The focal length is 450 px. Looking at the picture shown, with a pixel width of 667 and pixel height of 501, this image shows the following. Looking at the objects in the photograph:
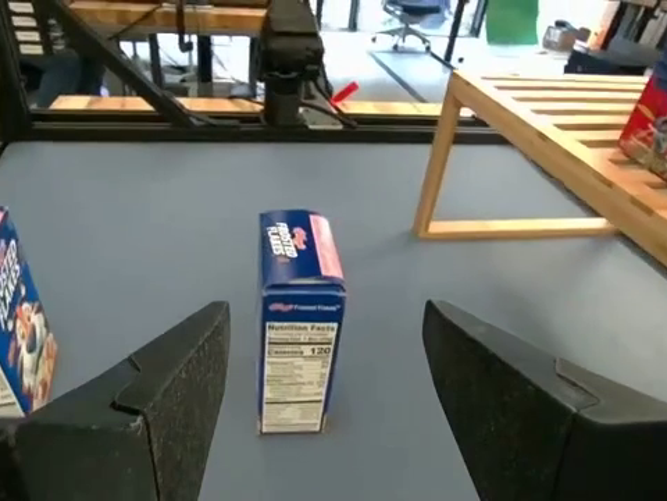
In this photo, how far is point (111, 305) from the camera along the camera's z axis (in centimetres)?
35.3

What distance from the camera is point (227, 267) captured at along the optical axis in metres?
0.409

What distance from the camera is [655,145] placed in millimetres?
255

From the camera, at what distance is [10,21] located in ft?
1.649

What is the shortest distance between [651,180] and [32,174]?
0.580 meters

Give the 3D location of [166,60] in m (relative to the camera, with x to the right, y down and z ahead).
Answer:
(-1.002, -1.134, 2.593)

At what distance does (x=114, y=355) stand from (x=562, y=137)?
1.101ft

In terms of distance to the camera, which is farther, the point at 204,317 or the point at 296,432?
the point at 296,432

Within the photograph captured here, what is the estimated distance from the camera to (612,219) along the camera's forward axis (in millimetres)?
242

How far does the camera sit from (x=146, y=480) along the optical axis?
0.195 feet

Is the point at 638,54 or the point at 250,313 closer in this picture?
the point at 250,313

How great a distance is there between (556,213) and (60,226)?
21.82 inches

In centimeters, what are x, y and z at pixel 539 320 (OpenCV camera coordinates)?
(17.7, 6.1, 40.6)

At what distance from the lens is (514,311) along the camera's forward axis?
0.412 m

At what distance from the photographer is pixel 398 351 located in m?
0.357

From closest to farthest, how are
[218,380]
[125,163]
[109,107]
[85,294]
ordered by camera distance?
1. [218,380]
2. [85,294]
3. [125,163]
4. [109,107]

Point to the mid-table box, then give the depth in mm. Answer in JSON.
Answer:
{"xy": [295, 320], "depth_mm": 226}

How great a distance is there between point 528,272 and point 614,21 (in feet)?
13.377
